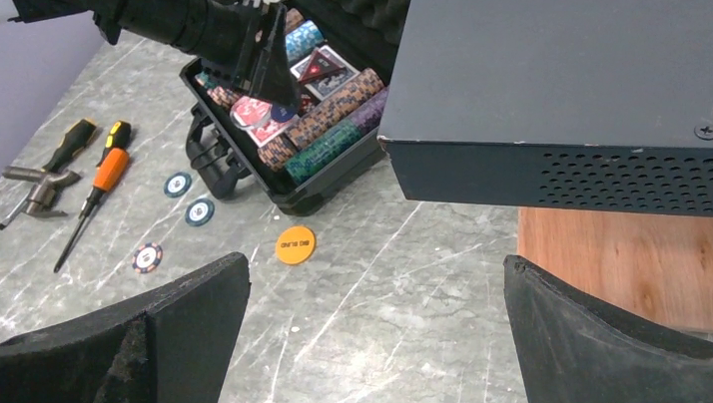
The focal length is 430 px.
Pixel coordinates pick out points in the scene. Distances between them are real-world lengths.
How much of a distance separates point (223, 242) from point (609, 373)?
1.683ft

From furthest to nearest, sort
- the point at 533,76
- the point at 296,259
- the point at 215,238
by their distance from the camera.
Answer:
the point at 215,238
the point at 296,259
the point at 533,76

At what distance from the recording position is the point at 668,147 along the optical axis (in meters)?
0.119

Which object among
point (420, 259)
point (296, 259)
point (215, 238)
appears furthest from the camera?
point (215, 238)

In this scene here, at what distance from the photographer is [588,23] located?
148 mm

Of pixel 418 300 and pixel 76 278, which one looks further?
pixel 76 278

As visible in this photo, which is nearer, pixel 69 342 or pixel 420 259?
pixel 69 342

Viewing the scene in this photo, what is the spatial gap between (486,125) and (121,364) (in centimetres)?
11.8

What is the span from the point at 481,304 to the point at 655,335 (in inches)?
14.02

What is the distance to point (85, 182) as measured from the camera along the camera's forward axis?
66.9 centimetres

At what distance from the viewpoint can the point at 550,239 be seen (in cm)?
41.2

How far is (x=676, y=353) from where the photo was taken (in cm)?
6.0

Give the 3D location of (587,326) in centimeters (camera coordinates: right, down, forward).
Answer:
(4.5, 2.5, 8.1)

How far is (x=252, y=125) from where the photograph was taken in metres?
0.585

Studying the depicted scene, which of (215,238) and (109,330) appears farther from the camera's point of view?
(215,238)

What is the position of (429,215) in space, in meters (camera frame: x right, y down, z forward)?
(0.082, 0.016, 0.478)

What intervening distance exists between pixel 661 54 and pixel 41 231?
75.1 centimetres

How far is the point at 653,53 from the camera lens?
134mm

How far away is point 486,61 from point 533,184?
1.86 inches

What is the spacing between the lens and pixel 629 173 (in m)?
0.134

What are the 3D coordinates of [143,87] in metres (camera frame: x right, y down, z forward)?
(-0.352, -0.190, 0.748)

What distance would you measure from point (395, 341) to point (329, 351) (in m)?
0.069

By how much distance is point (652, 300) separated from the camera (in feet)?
1.177
